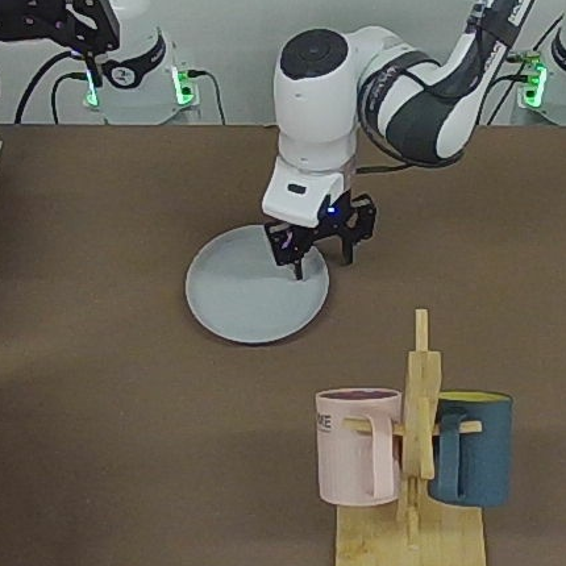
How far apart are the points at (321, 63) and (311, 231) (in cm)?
25.7
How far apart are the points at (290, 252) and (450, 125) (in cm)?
30.9
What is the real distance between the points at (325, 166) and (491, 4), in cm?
24.1
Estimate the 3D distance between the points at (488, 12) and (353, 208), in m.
0.310
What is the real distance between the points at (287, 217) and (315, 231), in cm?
11.0
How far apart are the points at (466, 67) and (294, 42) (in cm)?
17.7
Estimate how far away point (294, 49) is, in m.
0.813
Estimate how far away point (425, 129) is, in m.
0.822
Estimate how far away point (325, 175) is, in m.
0.894
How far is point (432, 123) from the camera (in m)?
0.820
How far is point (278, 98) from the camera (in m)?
0.831
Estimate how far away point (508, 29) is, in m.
0.828
